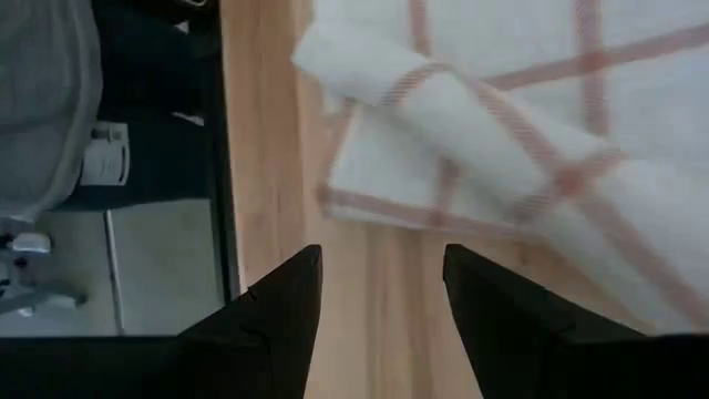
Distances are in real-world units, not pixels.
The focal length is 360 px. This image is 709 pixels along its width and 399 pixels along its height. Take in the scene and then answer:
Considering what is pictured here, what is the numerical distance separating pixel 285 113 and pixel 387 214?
7.6 centimetres

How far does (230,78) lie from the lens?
0.658 feet

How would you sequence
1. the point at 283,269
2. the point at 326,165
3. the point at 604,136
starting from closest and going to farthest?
the point at 283,269 → the point at 604,136 → the point at 326,165

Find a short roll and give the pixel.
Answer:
(465, 111)

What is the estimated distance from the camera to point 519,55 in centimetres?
13.1

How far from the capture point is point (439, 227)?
14.9 centimetres

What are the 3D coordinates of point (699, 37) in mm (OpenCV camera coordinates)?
(105, -49, 107)

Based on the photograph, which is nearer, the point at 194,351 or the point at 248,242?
the point at 194,351

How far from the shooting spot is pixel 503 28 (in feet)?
0.44

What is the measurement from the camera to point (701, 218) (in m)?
0.10

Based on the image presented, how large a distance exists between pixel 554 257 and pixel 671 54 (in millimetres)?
75

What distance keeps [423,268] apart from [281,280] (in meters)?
0.09

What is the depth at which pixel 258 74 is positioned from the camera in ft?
0.63

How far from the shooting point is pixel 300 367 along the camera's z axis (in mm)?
79

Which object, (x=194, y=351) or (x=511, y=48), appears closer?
(x=194, y=351)

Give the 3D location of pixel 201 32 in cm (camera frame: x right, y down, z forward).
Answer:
(-8.9, -9.9, 21.0)

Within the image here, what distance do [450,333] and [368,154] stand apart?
8.6 cm

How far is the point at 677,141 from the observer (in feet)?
0.37
